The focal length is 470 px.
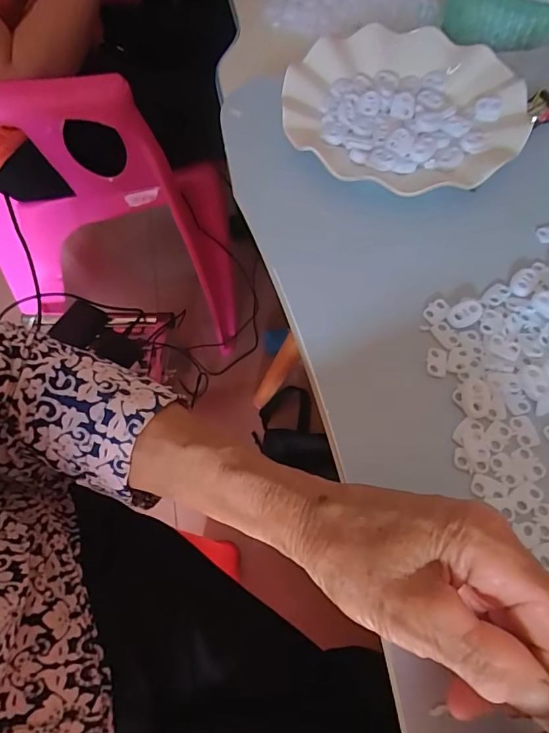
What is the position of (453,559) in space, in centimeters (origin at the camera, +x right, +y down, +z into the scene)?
(6.7, 7.2, 17.7)

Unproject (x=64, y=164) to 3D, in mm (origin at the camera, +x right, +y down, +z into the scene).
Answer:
(-318, -306, 716)

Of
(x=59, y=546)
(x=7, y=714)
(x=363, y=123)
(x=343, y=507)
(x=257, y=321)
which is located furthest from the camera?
(x=257, y=321)

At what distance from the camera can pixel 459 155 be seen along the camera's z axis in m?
0.34

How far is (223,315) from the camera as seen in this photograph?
3.463ft

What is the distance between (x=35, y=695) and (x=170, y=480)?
151mm

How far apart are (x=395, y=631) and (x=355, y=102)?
0.36 m

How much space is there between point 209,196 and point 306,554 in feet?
2.44

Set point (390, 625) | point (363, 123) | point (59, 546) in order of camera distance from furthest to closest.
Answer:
point (363, 123) → point (59, 546) → point (390, 625)

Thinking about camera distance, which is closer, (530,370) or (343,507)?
(343,507)

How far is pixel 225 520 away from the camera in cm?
24.0

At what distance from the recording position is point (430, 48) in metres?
0.39

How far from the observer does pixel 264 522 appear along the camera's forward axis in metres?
0.22

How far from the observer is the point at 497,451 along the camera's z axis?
25.7cm

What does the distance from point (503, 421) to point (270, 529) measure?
146 millimetres

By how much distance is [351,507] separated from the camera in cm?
19.6

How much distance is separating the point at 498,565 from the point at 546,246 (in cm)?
24.3

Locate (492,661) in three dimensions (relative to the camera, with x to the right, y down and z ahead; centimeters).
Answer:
(7.3, 9.9, 15.9)

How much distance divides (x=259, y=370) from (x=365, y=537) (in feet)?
3.36

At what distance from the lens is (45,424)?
26.9 centimetres

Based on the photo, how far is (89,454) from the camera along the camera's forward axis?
26.3 cm

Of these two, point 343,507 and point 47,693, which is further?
point 47,693

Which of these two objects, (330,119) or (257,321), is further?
(257,321)
